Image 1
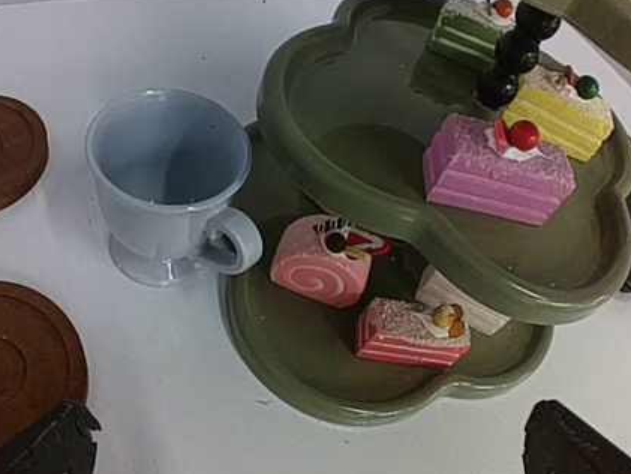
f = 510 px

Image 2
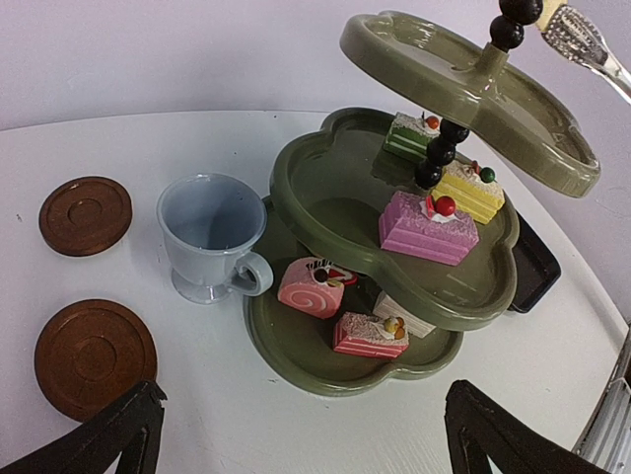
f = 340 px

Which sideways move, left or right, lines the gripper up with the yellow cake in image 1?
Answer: right
